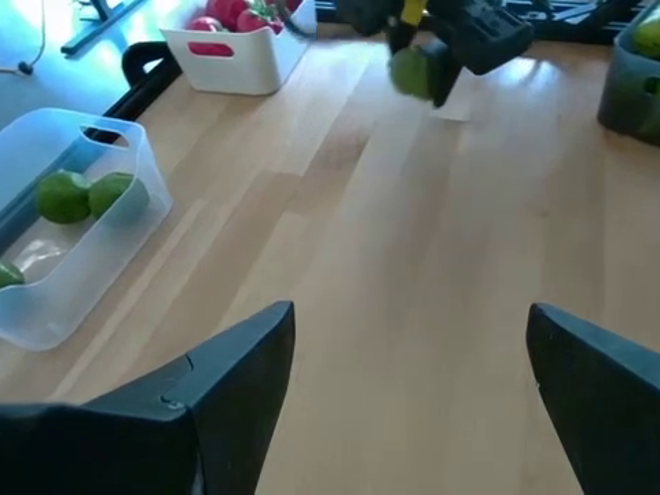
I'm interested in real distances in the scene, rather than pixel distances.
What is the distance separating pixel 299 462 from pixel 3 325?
231mm

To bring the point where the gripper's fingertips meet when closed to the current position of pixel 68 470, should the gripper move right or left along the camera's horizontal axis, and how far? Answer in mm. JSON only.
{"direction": "left", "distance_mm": 44}

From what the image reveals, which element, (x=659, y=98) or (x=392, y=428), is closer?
(x=392, y=428)

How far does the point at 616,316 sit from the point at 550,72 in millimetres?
342

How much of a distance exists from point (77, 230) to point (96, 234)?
0.319ft

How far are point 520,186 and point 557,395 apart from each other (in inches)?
14.39

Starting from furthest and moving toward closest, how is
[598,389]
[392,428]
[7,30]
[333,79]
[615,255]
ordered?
[7,30] > [333,79] > [615,255] > [392,428] > [598,389]

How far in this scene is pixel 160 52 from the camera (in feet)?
2.011

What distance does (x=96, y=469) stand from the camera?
4.8cm

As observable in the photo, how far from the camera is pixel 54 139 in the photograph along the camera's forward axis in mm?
460

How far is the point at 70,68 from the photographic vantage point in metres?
2.769

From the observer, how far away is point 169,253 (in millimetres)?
420

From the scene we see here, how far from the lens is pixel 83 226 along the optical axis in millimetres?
453

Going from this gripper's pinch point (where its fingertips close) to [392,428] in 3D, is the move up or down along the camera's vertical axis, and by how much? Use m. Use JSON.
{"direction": "down", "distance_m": 0.102}

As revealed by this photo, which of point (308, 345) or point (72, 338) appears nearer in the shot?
point (308, 345)

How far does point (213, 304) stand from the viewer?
377 mm

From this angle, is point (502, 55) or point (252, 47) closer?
point (502, 55)

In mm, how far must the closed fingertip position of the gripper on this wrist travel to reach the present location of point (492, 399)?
226

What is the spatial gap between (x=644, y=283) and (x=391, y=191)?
0.757ft

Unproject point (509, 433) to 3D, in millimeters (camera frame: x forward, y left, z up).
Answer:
(281, -118, -122)

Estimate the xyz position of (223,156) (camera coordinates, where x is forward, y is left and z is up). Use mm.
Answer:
(502, 116, 101)

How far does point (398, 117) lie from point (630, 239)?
0.888 ft

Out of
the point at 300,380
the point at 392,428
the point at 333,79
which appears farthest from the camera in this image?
the point at 333,79

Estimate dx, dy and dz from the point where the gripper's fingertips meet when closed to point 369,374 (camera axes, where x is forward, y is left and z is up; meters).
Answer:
(0.212, -0.010, -0.072)

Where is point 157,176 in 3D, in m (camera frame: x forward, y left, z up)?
(0.425, 0.158, 0.065)

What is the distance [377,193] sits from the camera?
1.428 feet

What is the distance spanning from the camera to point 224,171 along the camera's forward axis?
48.6 centimetres
